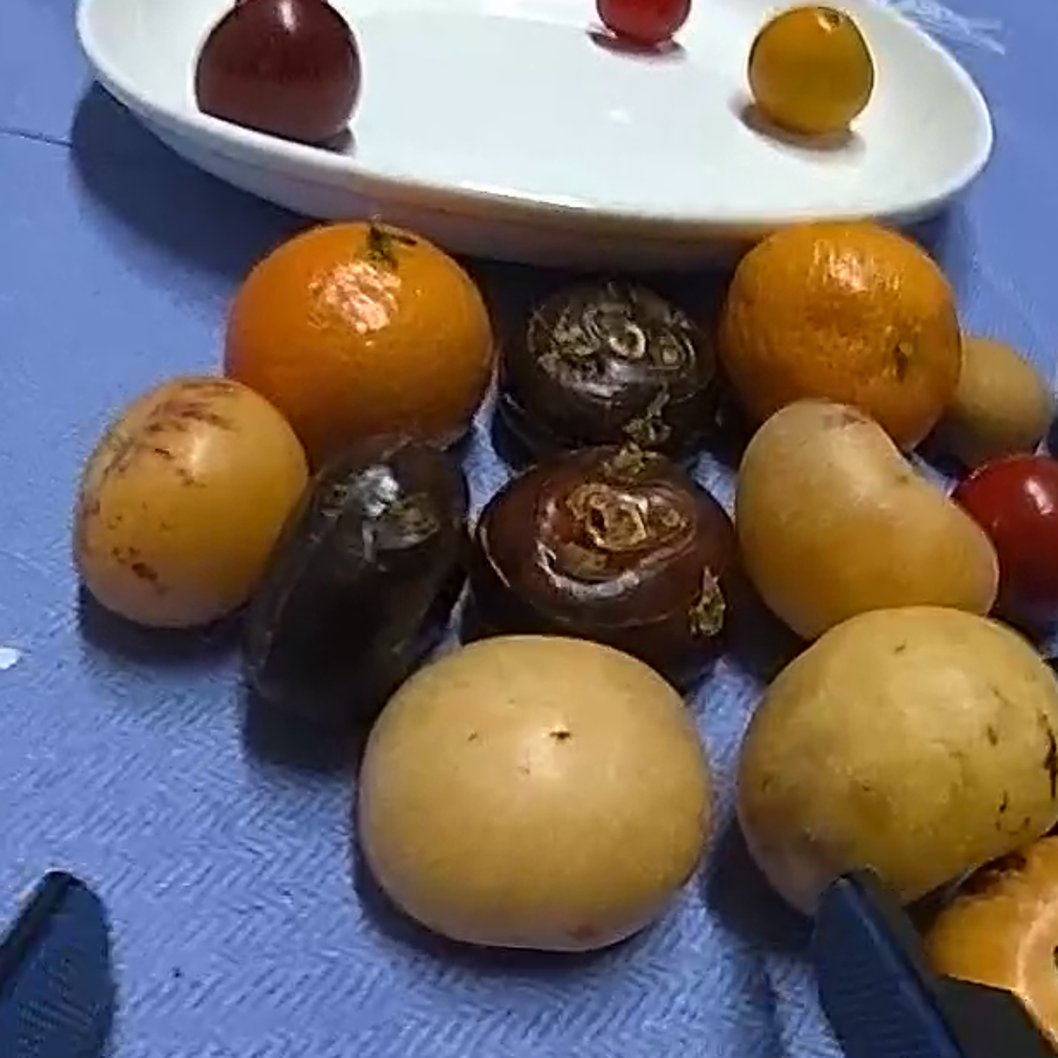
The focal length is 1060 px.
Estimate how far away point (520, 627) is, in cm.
15.1
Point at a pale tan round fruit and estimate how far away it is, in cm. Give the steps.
Location: (530, 801)
Endpoints: (361, 777), (710, 807)
Span in the image = √((710 − 361)² + (807 − 777)²) = 350 px
Physical span ≈ 4.2 cm
Distance = focal length × physical span ÷ span in the image = 1060 × 4.2 ÷ 350 = 12.7 cm
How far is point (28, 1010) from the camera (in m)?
0.093
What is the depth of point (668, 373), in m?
0.180
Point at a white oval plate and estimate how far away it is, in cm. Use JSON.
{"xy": [503, 132], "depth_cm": 25.9}
